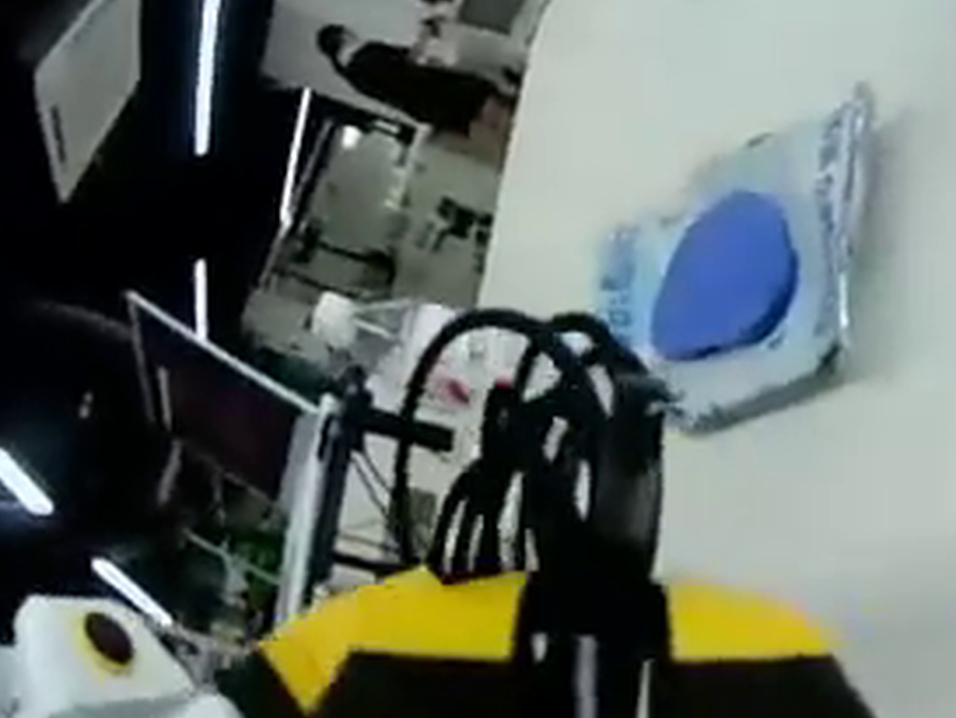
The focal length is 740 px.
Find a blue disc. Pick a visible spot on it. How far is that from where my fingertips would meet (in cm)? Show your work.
Where the fingertips would meet: pixel (647, 559), depth ≈ 12.8 cm
Blue disc: pixel (737, 267), depth ≈ 31.5 cm
Forward = object depth - fingertip depth = 31.5 - 12.8 = 18.7 cm
Right of the fingertips ≈ 5.4 cm
Down from the fingertips ≈ -5.2 cm
Straight-line distance = √(forward² + right² + down²) = √(18.7² + 5.4² + (-5.2)²) = 20.1 cm
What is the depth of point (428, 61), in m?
3.602
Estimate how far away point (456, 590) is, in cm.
10.1
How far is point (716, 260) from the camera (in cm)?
33.4
